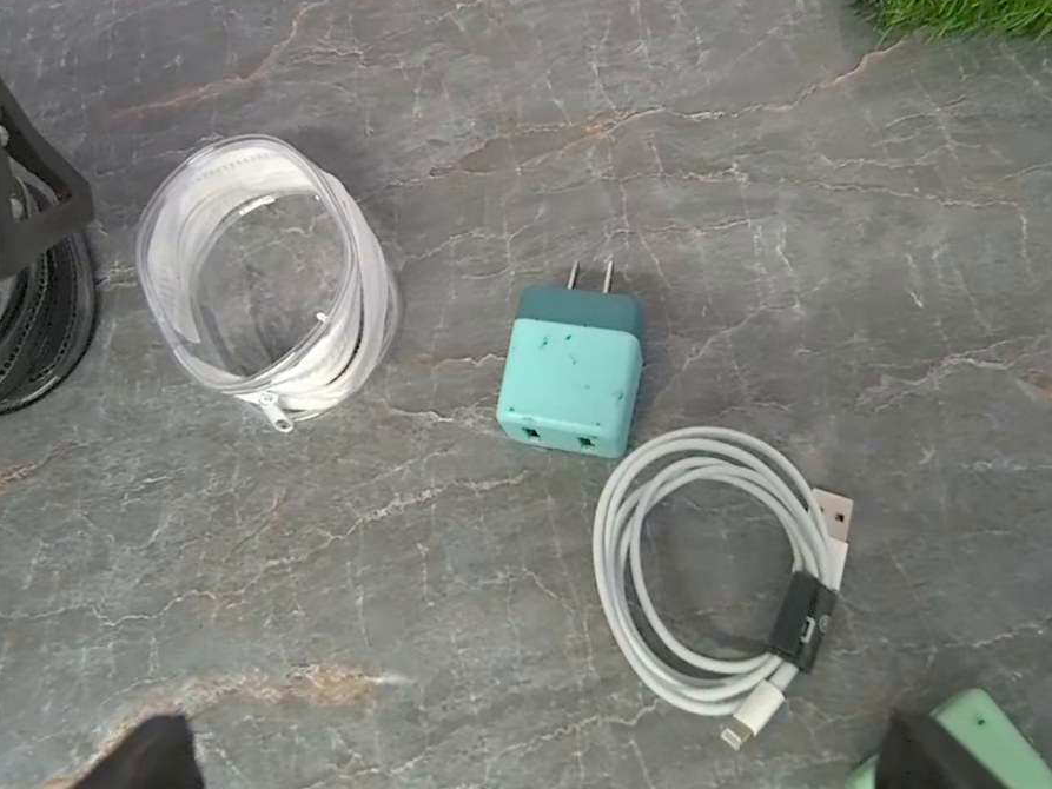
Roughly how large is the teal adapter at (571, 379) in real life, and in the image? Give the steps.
True size ≈ 4.9 cm
Edges: (559, 450), (587, 290)
Size in the image = √((587 − 559)² + (450 − 290)²) = 162 px
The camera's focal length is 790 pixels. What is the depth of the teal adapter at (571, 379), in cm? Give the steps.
Distance from the camera = focal length × true size ÷ size in the image = 790 × 4.9 ÷ 162 = 23.9 cm
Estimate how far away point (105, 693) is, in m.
0.26
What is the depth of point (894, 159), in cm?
29.0
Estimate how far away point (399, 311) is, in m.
0.30
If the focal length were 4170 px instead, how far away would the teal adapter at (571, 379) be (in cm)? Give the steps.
Distance from the camera = focal length × true size ÷ size in the image = 4170 × 4.9 ÷ 162 = 126.1 cm
